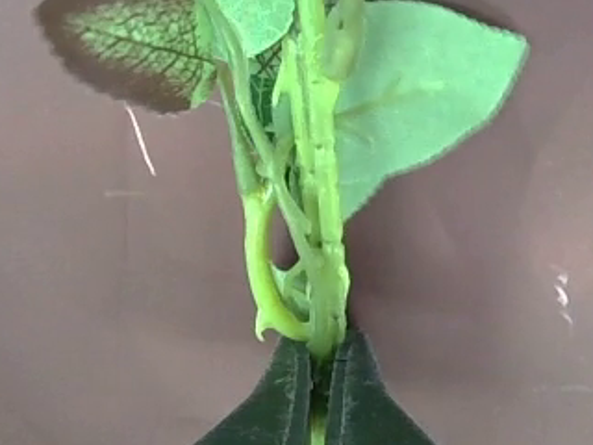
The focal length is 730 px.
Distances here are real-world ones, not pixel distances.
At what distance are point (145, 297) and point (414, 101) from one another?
6.9 centimetres

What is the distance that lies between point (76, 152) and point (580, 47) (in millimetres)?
93

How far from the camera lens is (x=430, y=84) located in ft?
0.40

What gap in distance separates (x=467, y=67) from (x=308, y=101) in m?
0.03

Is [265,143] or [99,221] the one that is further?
[99,221]

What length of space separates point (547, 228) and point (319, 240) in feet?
0.15

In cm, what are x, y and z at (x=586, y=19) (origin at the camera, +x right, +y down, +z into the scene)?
(4.9, -3.4, 11.9)

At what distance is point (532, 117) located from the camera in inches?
5.00

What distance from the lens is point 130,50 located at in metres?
0.11

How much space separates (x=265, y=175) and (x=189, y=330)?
0.05m

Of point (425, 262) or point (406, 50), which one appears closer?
point (406, 50)

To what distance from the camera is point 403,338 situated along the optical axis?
5.90 inches

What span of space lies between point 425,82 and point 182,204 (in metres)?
0.05

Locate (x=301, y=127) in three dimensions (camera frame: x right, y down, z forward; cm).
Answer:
(0.1, -1.5, 11.7)

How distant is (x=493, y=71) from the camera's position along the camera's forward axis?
120 millimetres

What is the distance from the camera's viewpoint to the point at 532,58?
0.403 feet

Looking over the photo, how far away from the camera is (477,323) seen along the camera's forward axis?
14.6cm

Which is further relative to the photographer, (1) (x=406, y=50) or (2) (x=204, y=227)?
(2) (x=204, y=227)

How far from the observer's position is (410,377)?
0.15 m

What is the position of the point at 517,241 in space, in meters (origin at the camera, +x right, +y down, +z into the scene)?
(0.043, 0.004, 0.138)

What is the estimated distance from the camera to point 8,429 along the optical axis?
6.84 inches
